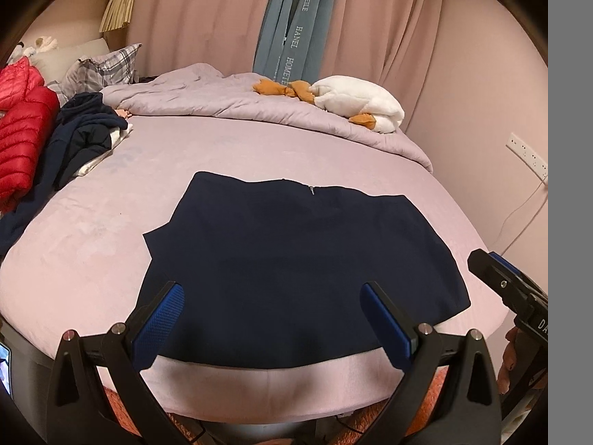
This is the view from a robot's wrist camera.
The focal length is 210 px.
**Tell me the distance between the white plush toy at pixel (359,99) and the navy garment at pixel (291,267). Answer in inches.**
About 34.0 inches apart.

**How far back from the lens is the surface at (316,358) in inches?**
About 8.0 inches.

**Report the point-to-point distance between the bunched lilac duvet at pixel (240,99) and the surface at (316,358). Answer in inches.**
Straight line: 33.0 inches.

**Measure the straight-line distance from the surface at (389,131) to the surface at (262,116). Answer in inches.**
It's about 24.5 inches.

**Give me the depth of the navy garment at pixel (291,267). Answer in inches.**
About 11.5 inches.

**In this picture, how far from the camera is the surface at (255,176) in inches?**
Close to 18.3 inches.

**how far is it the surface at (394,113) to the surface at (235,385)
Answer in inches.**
It comes to 43.3 inches.

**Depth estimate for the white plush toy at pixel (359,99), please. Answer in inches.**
About 30.3 inches.

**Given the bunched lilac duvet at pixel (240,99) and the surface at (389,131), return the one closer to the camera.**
The closer one is the bunched lilac duvet at pixel (240,99).

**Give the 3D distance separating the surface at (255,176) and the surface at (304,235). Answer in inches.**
They're about 7.8 inches apart.

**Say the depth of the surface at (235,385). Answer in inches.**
About 6.7 inches.

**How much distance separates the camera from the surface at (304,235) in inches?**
Estimated at 13.5 inches.

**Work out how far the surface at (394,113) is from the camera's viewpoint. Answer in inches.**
Its depth is about 30.2 inches.

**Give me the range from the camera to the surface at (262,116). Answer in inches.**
Around 28.7 inches.

